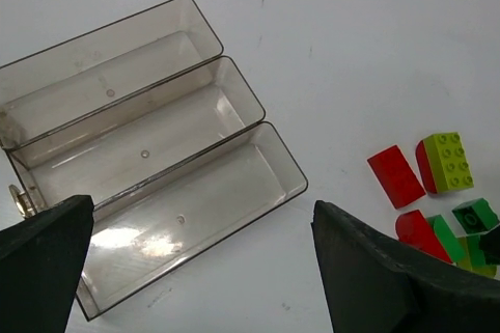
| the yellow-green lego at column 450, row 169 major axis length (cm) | 6.4 |
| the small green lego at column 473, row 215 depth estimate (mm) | 439 |
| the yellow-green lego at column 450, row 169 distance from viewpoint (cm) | 43.1 |
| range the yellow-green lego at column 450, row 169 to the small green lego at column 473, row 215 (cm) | 5.9 |
